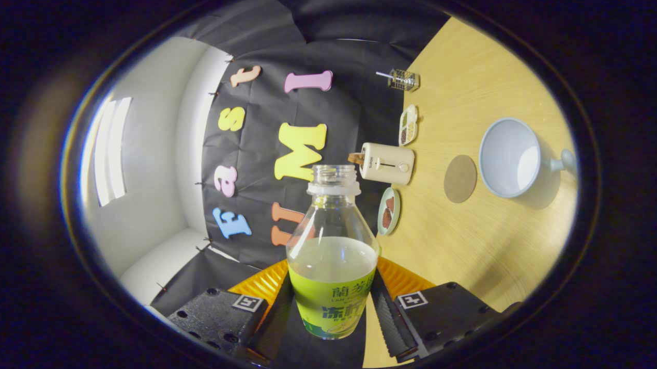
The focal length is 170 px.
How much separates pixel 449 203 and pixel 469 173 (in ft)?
0.32

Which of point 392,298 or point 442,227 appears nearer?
point 392,298

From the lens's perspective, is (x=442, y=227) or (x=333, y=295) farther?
(x=442, y=227)

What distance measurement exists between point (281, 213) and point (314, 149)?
1.539 feet

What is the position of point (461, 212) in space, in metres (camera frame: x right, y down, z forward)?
(0.266, 0.063, 0.250)

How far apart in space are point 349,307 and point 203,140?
148.8 centimetres

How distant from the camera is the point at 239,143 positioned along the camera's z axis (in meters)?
0.95

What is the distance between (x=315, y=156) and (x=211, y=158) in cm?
84.9

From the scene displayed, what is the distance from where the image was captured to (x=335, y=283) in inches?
3.14

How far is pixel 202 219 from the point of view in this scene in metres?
1.21

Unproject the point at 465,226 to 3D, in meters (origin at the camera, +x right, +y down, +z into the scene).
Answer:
(0.258, 0.090, 0.222)

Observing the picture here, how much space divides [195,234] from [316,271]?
1875 millimetres

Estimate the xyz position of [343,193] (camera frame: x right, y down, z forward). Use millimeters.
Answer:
(9, 6, 98)

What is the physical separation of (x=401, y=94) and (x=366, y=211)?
73.3 cm

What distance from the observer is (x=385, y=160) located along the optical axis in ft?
1.63

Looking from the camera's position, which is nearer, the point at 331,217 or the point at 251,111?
the point at 331,217

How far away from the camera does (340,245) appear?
0.288 ft

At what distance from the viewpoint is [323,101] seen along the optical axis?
0.77 meters

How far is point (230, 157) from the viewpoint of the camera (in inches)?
38.94

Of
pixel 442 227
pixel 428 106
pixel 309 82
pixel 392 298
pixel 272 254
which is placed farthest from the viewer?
pixel 272 254

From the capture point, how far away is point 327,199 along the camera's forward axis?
99 millimetres

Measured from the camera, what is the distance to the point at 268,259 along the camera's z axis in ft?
3.43

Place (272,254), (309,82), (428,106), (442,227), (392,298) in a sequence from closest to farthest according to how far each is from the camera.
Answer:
(392,298)
(442,227)
(428,106)
(309,82)
(272,254)
